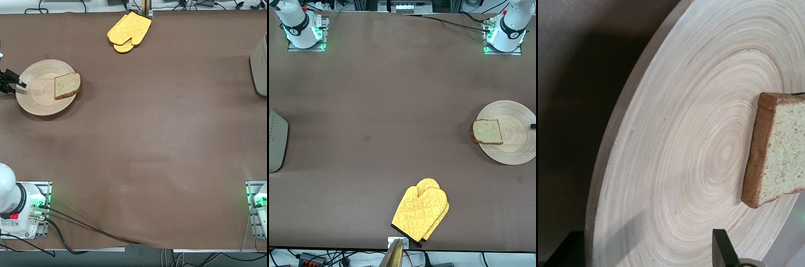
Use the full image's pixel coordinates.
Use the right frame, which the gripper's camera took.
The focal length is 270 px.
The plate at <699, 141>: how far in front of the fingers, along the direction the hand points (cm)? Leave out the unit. 4.6
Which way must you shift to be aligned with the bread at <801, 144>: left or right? right
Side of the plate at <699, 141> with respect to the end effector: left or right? right
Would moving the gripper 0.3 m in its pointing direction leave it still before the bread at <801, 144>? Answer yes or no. no
